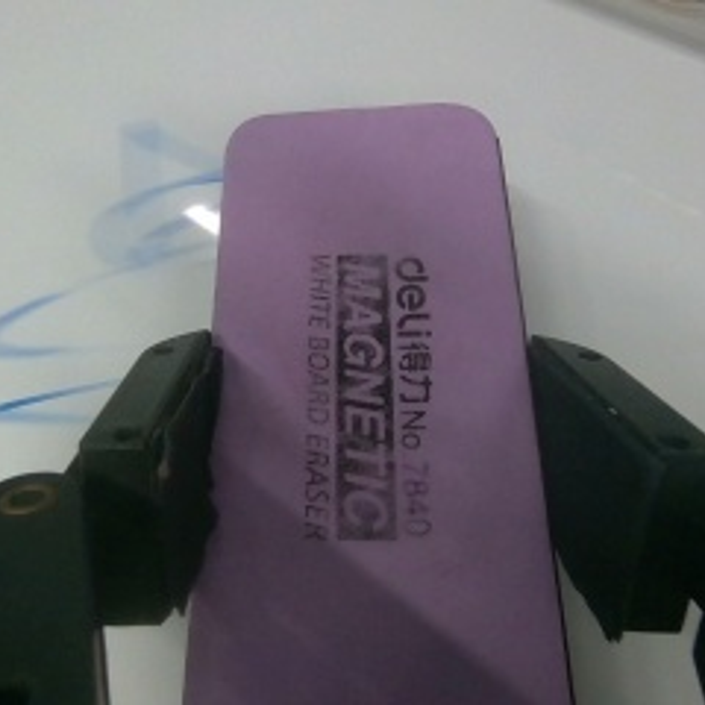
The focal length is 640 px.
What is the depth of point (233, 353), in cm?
9.1
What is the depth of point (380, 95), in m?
0.157
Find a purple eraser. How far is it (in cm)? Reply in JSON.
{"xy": [377, 600], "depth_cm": 7.8}
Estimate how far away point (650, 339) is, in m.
0.127
